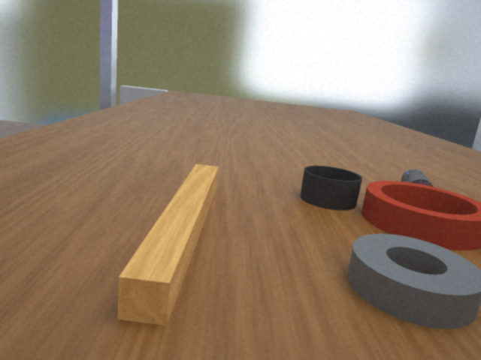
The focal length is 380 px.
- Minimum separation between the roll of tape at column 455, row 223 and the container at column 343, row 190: 6 millimetres
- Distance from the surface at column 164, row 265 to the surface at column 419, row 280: 126 millimetres
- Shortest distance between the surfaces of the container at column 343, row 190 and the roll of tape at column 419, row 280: 92 millimetres
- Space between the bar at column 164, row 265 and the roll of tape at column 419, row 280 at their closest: 93 millimetres
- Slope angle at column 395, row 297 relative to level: 90 deg
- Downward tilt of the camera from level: 16 deg
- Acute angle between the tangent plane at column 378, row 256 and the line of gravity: 90 deg
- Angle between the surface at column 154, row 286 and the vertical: 0 deg
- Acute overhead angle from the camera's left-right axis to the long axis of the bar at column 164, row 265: 88 deg
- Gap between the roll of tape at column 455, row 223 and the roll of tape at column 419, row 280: 44 millimetres
